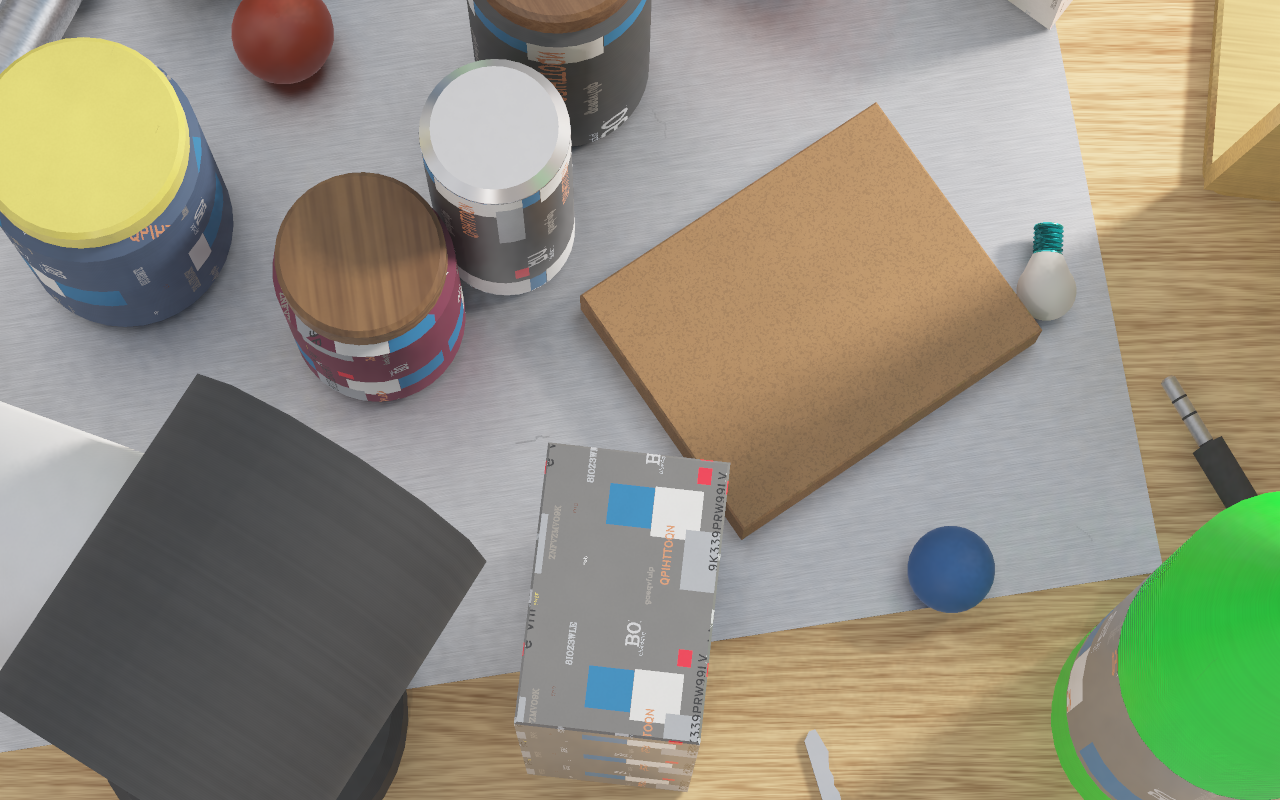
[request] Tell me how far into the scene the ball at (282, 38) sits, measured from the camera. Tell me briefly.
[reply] 45.9 inches or so.
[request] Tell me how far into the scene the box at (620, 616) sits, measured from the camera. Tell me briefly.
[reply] 38.9 inches or so.
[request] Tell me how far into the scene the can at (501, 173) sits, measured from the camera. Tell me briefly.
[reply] 41.5 inches or so.
